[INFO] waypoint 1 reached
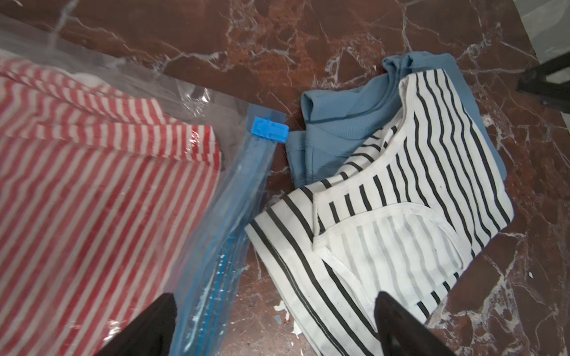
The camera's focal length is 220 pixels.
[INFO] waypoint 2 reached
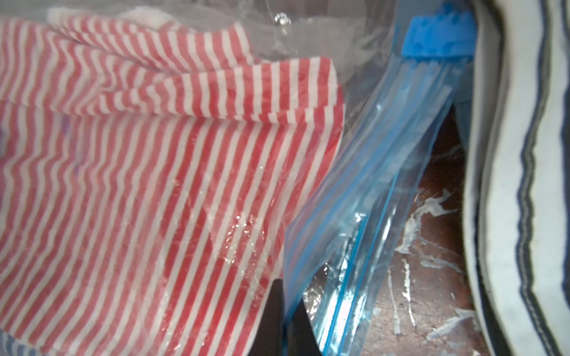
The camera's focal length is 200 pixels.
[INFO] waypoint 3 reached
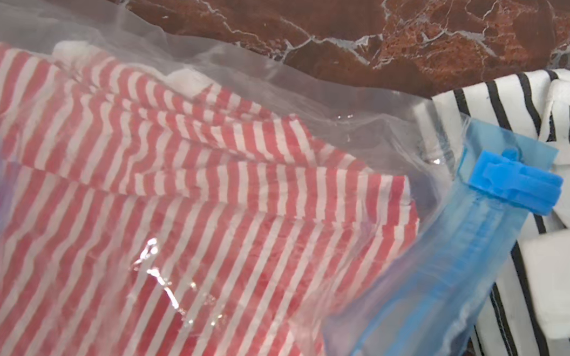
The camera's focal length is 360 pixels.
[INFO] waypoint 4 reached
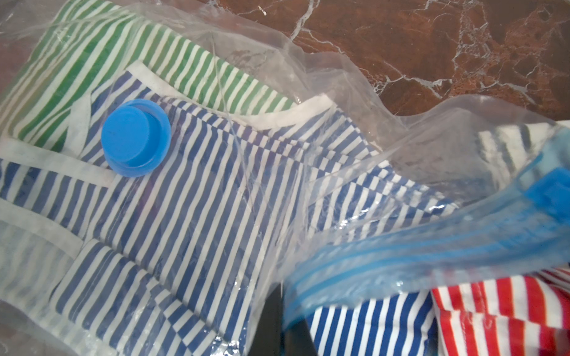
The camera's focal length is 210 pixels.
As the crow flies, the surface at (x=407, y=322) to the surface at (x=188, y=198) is 169 millimetres.
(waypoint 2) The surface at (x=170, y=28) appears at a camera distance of 104 millimetres.
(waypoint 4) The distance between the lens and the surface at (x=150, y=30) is 175 millimetres.
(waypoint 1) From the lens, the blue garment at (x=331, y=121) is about 229 millimetres away.
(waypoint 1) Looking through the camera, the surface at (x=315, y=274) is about 197 millimetres away.
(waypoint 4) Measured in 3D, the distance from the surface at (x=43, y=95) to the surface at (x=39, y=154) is 47 millimetres.
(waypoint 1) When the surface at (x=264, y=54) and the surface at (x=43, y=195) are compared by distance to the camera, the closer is the surface at (x=43, y=195).
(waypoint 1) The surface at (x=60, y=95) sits 157 millimetres from the camera.
